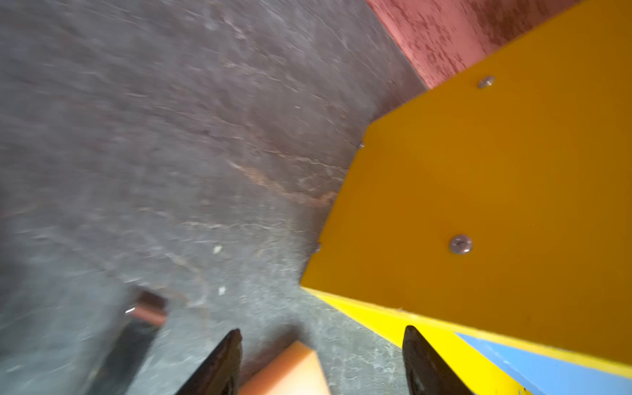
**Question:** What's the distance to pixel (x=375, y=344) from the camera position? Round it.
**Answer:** 26 centimeters

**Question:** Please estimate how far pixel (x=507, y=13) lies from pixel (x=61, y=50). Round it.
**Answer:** 46 centimeters

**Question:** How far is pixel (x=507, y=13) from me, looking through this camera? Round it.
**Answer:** 32 centimeters

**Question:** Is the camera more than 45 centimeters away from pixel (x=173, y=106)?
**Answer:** no

